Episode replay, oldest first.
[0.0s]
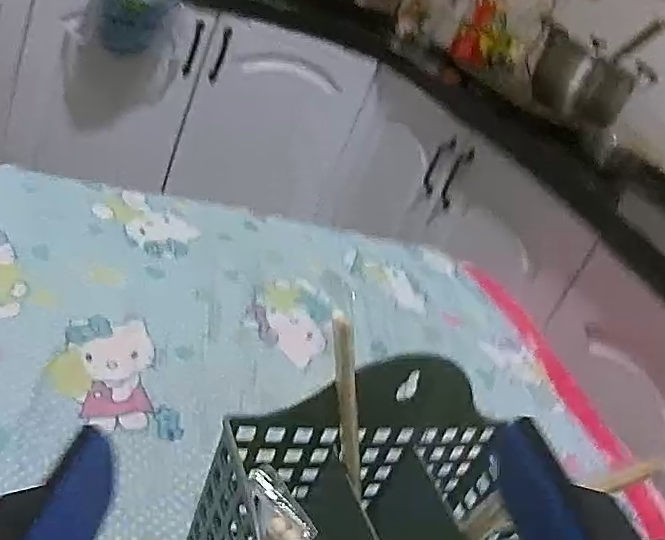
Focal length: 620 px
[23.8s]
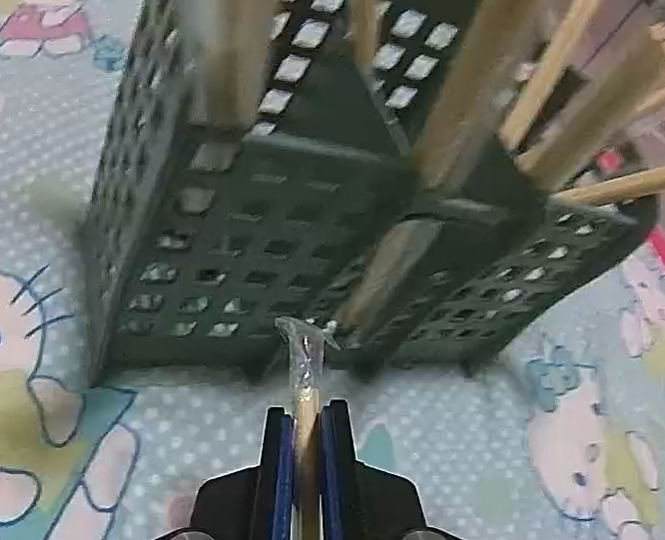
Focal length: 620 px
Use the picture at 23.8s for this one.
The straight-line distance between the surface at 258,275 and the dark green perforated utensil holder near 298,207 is 3.1 cm.
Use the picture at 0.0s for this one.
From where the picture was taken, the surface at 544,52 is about 123.4 cm away.
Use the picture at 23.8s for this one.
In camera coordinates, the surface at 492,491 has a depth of 23.8 cm.
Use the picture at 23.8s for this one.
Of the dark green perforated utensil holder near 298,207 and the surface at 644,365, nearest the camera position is the dark green perforated utensil holder near 298,207.
